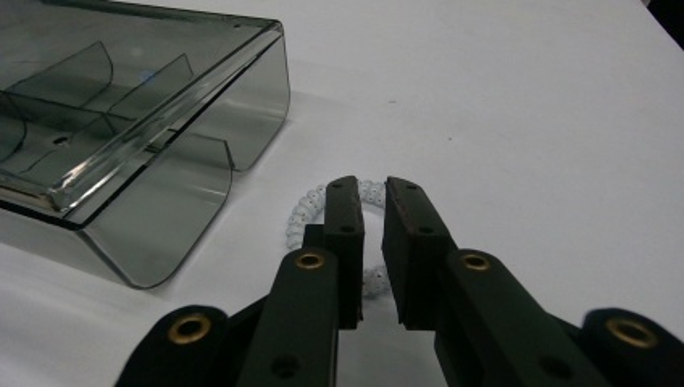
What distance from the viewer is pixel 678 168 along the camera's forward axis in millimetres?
161

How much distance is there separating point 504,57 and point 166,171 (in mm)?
226

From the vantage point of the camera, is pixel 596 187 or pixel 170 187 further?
pixel 596 187

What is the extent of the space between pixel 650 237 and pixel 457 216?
0.241 feet

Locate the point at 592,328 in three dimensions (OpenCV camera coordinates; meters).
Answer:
(0.039, 0.021, 0.054)

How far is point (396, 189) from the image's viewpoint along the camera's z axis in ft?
0.314

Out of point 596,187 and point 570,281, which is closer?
point 570,281

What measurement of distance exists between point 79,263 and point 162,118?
0.183ft

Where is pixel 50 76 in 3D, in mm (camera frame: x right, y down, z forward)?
(-153, -61, 183)

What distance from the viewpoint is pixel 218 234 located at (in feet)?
0.454

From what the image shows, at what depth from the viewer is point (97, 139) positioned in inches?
6.15

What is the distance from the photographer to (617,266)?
12.6cm

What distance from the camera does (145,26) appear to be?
0.603 feet

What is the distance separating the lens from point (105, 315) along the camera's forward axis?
116mm

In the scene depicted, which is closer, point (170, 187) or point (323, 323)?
point (323, 323)

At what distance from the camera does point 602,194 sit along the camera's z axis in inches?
5.94

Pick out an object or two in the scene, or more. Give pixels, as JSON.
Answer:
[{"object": "white spiral hair tie", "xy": [323, 212]}]

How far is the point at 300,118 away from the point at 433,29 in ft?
0.487
